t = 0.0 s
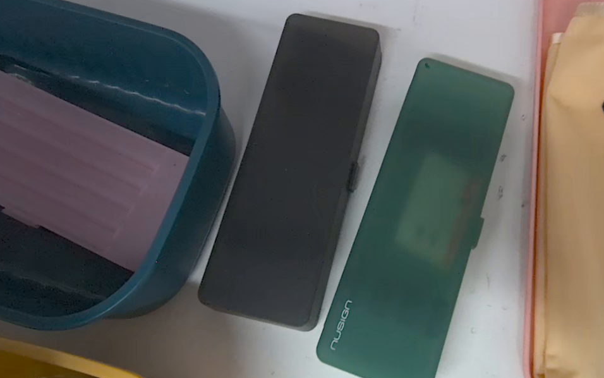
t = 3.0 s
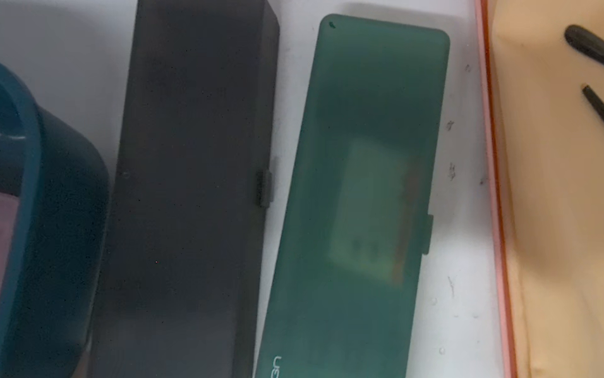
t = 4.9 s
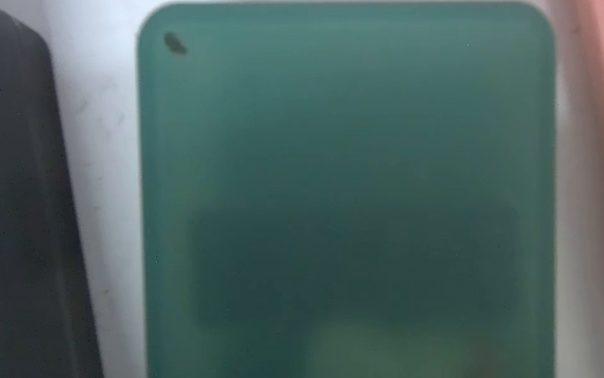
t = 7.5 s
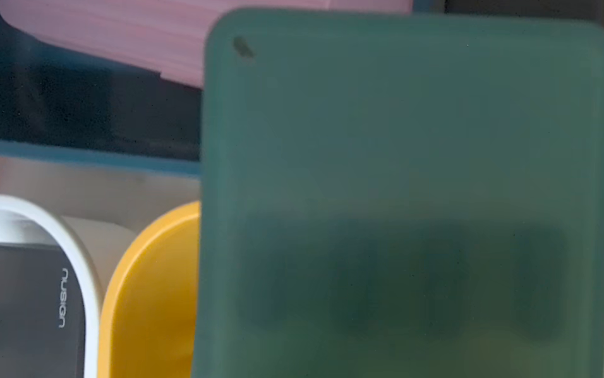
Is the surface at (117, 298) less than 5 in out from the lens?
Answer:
no
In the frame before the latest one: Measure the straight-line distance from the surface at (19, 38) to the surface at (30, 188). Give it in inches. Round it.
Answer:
roughly 1 in
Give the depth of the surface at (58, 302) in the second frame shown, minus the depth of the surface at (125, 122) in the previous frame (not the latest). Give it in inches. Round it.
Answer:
4 in
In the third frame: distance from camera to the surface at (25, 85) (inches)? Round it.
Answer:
roughly 4 in
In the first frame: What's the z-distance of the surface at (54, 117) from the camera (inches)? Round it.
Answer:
roughly 13 in
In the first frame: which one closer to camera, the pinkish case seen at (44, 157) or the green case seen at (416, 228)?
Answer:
the green case
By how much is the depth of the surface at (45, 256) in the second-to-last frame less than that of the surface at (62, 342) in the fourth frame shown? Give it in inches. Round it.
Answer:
5 in
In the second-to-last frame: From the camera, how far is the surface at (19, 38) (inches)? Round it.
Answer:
roughly 4 in
